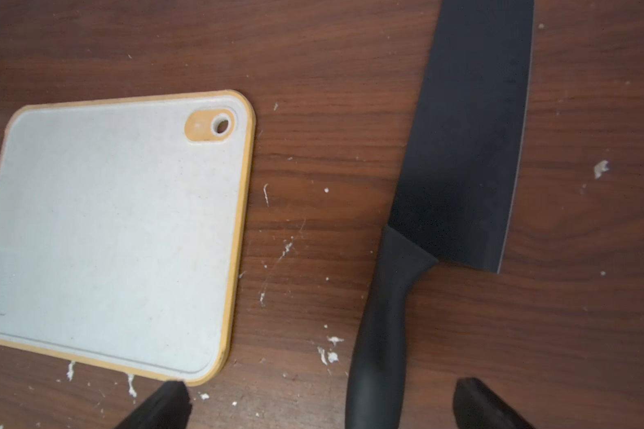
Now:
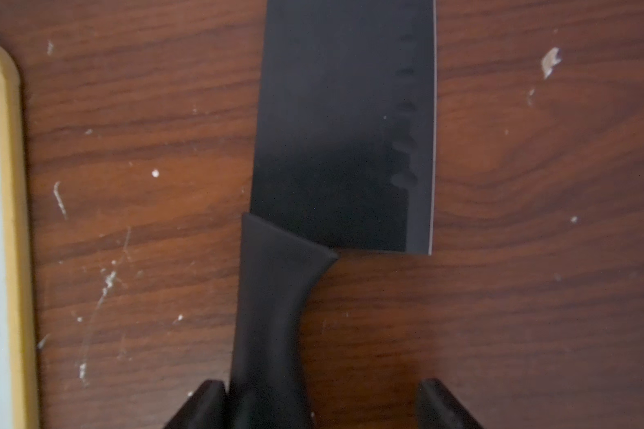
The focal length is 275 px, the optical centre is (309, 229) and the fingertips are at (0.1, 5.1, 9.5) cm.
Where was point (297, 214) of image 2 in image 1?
[417, 230]
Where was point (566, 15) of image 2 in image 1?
[617, 141]
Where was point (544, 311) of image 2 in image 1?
[572, 328]
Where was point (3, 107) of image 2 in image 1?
[248, 137]
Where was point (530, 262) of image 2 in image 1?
[566, 294]
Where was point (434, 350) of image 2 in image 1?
[490, 335]
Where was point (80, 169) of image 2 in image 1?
[281, 179]
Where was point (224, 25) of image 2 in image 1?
[383, 110]
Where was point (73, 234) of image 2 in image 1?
[270, 216]
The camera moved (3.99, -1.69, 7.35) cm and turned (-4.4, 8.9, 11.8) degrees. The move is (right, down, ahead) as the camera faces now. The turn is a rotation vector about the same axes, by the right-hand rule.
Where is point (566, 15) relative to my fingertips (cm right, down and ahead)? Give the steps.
Match in image 1: (617, 141)
Lens distortion: small, but non-square pixels can throw off triangulation
Depth by eye ~ 10.4 cm
Right of the camera ~ 9.8 cm
Down from the camera ~ -7.6 cm
From the fingertips = (right, down, depth) - fingertips = (9.8, -7.6, 10.4) - (0.1, 5.1, 9.5) = (9.7, -12.7, 0.9) cm
Between the fingers? no
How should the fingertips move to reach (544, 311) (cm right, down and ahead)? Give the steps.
Match in image 1: (572, 328)
Lens distortion: small, but non-square pixels can throw off triangulation
Depth by eye ~ 9.6 cm
Right of the camera ~ 8.2 cm
Down from the camera ~ 2.7 cm
From the fingertips = (right, down, depth) - fingertips = (8.2, 2.7, 9.6) - (0.1, 5.1, 9.5) = (8.1, -2.4, 0.1) cm
Between the fingers? no
